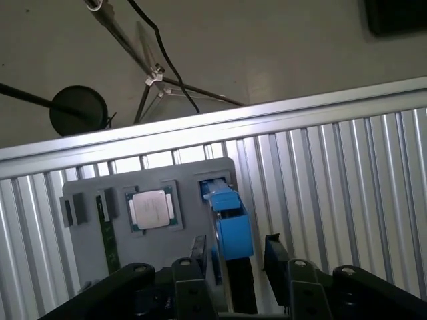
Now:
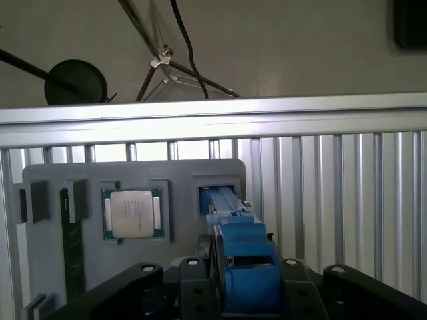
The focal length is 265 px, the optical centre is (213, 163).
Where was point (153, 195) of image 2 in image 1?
[166, 193]
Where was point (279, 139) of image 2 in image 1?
[258, 137]
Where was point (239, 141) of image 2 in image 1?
[227, 142]
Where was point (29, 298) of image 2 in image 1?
[79, 285]
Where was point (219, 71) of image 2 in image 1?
[209, 78]
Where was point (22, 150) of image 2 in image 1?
[60, 171]
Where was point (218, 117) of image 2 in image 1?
[208, 126]
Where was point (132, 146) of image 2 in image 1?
[144, 157]
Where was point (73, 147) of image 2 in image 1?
[98, 164]
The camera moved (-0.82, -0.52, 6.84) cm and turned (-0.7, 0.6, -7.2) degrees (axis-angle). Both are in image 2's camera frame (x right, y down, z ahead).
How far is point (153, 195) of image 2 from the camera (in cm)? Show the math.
Match in image 1: (166, 193)
Lens distortion: small
Without the rotation = (166, 193) rotated by (0.7, -0.6, 7.2) degrees = (160, 183)
Shift in y = 183 - 195 = -12 px
Pixels from centre = 183 - 163 = 20 px
Depth = (focal length · move down - pixels from centre · move ahead) / shift = (265 · (-0.52) - 20 · 6.84) / (-12) = (-137.8 - 136.8) / (-12) = -274.6 / (-12) = 22.9 cm
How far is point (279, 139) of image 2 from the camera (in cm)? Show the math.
Match in image 1: (258, 137)
Lens distortion: small
Without the rotation = (258, 137) rotated by (0.7, -0.6, 7.2) degrees = (258, 139)
Shift in x = 258 - 279 = -21 px
Pixels from centre = 258 - 213 = 45 px
Depth = (focal length · move right - pixels from centre · move ahead) / shift = (265 · (-0.82) - 45 · 6.84) / (-21) = (-217.3 - 307.8) / (-21) = -525.1 / (-21) = 25.0 cm
